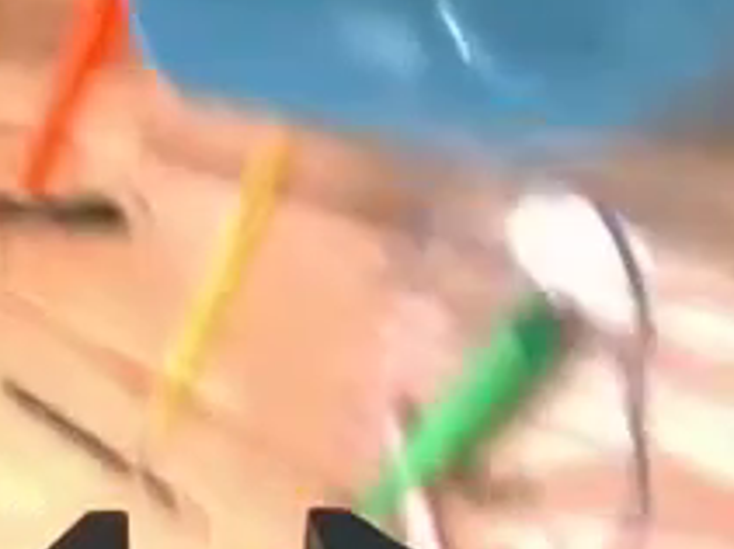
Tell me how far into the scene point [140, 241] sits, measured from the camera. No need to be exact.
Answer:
502 mm.
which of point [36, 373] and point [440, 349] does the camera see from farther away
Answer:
Point [36, 373].
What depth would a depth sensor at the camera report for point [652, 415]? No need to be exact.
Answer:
343 mm.
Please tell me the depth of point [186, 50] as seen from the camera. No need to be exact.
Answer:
312 mm.
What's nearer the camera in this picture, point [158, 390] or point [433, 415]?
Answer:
Point [433, 415].
